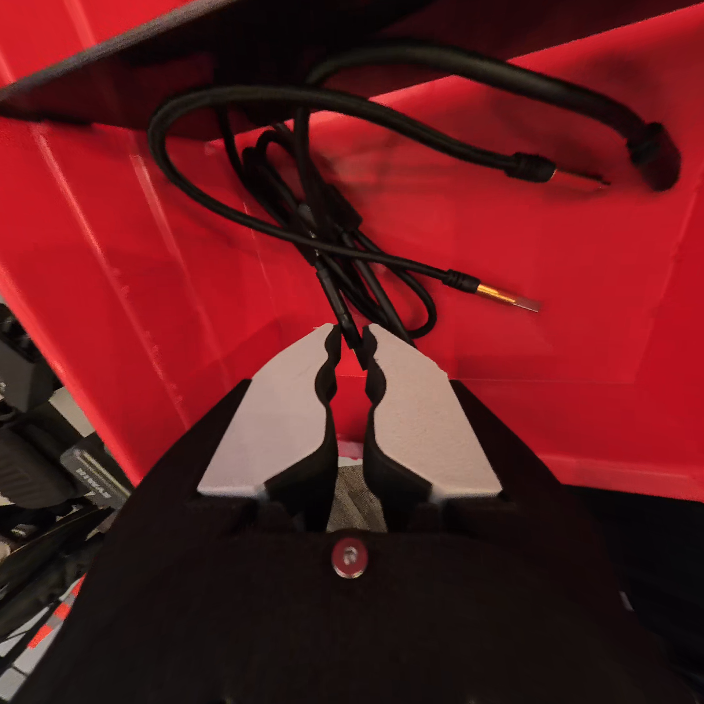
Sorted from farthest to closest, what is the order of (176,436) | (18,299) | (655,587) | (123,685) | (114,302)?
(655,587)
(176,436)
(114,302)
(18,299)
(123,685)

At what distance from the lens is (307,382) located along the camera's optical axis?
0.302 feet

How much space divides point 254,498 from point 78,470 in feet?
1.039

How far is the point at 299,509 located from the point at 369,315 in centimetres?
9.4

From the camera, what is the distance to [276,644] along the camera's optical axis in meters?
0.040

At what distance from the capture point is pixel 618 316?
0.420ft

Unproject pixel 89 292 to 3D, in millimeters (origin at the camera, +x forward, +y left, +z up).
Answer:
(100, 89, 20)

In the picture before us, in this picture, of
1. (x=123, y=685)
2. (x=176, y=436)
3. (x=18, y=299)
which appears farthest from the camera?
(x=176, y=436)

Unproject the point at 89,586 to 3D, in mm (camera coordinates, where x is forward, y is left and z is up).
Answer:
(49, 43, -39)

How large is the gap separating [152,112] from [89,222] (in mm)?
41

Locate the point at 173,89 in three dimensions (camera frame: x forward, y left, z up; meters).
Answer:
(0.082, 0.050, 0.073)

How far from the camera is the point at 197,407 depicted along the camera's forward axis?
0.452 ft

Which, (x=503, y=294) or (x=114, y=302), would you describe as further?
(x=503, y=294)

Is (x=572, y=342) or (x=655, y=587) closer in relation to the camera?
(x=572, y=342)

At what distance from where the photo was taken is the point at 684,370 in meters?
0.115

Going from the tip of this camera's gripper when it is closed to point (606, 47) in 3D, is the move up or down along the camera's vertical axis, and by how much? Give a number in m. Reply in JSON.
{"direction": "up", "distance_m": 0.087}

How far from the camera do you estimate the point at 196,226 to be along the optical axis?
13.4 centimetres

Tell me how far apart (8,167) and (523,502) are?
155mm

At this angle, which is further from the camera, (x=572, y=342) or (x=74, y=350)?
(x=572, y=342)

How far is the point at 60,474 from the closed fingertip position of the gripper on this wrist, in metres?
0.489

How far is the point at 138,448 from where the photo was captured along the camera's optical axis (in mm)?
115

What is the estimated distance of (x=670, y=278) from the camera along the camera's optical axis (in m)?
0.117

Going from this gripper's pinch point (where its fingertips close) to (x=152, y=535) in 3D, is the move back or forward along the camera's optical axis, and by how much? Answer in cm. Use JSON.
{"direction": "back", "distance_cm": 8.7}

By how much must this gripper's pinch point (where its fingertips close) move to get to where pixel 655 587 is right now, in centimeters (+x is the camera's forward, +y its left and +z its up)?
(10.4, -25.3, -20.8)

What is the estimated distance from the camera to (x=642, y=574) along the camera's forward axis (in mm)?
255

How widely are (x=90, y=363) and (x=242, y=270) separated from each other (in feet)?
0.268

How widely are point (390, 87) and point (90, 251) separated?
11.7 centimetres
